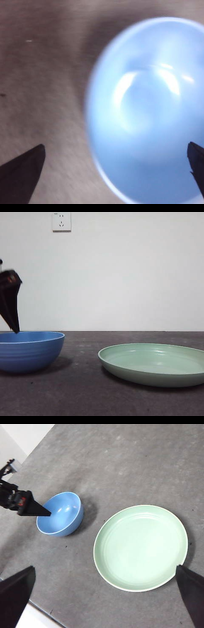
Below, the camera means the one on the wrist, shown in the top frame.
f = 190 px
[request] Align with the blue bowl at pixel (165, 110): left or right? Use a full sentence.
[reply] The lateral correction needed for the blue bowl at pixel (165, 110) is to the right.
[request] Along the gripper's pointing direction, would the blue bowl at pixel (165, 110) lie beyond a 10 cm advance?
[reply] no
